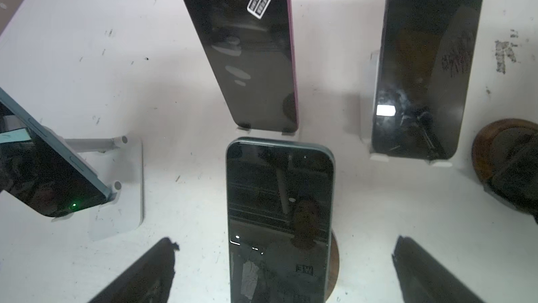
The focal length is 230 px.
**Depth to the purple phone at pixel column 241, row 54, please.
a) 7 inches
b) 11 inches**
a

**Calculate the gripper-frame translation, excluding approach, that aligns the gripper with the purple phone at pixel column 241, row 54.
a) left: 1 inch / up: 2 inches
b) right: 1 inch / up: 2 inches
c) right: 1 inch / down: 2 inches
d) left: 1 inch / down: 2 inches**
a

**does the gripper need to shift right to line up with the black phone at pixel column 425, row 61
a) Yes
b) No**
a

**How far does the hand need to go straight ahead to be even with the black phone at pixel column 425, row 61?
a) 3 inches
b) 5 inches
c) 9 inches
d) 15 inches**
b

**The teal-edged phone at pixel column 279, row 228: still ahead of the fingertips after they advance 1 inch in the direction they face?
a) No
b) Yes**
b

